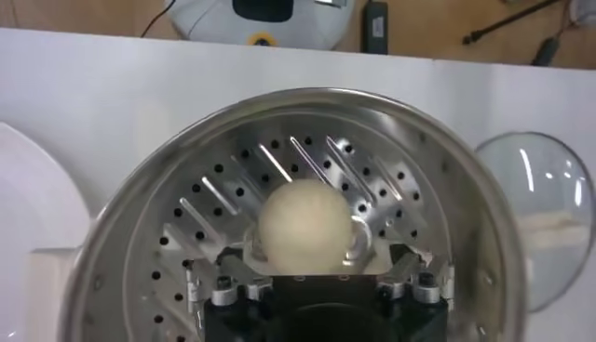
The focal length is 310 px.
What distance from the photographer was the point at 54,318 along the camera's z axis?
0.176 m

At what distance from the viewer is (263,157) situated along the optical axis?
24.5 cm

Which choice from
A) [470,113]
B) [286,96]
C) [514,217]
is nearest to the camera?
[286,96]

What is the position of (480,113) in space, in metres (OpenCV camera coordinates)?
(0.264, -0.089, 0.451)

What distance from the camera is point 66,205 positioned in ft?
1.103

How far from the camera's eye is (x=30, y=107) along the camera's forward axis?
0.336m

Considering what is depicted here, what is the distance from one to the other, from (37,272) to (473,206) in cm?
29.8

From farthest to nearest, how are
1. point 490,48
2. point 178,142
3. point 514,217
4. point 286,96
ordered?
point 490,48
point 514,217
point 286,96
point 178,142

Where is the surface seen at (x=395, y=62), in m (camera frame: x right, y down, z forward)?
(0.129, -0.153, 0.422)

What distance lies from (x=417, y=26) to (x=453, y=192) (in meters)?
1.307

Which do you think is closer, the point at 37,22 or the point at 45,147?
the point at 45,147

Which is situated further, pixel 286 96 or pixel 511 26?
pixel 511 26

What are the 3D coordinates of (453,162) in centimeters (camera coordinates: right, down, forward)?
(11.0, -0.9, 22.3)

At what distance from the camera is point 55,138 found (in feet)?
1.123

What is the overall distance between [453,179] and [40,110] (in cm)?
42.8

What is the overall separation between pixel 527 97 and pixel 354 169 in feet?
1.247

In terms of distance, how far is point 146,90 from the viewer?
35.9 centimetres

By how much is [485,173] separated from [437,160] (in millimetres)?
52

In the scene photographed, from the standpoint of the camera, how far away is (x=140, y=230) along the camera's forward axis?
221 mm

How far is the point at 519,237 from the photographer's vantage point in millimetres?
211

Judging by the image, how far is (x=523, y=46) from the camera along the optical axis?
1.439 m

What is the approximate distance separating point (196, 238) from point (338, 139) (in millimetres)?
138
